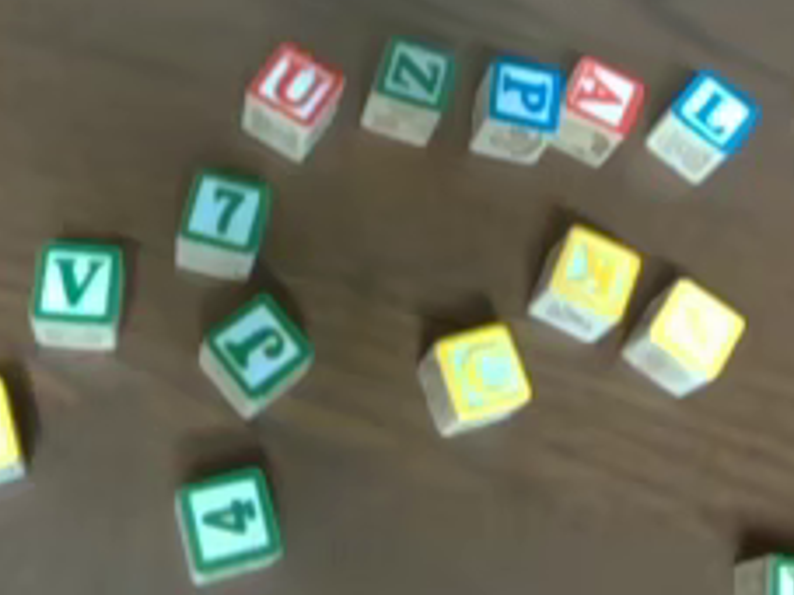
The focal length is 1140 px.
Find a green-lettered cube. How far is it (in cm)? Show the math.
Pixel: (225, 509)
Opposite edges: (215, 476), (240, 571)
Apparent size = √((240 − 215)² + (571 − 476)²) = 98 px
Physical size ≈ 3.2 cm
Depth = focal length × physical size / apparent size = 1140 × 3.2 / 98 = 37.2 cm
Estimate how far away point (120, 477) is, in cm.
41.5
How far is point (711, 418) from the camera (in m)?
0.46
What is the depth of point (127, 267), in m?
0.45
